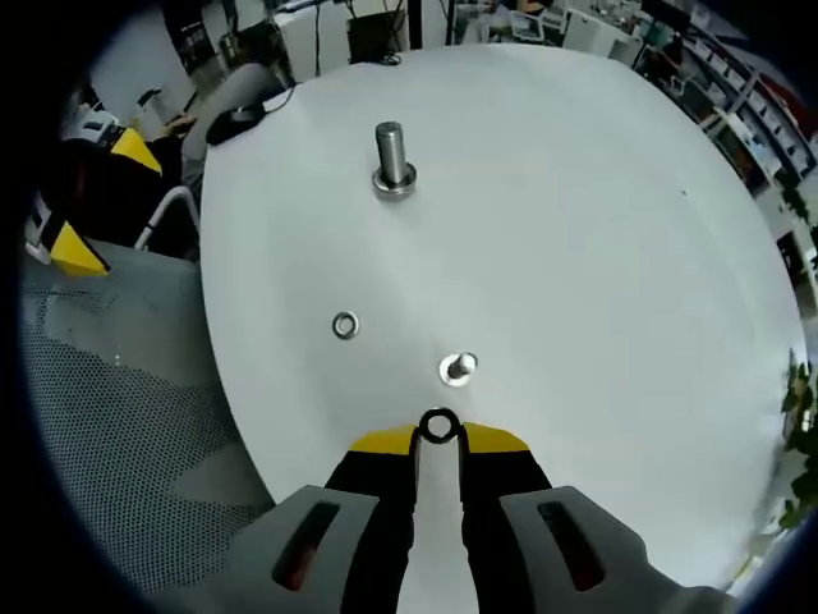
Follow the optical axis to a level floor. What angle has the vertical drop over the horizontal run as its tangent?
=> 72 deg.
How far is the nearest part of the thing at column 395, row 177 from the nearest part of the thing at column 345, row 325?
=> 97 mm.
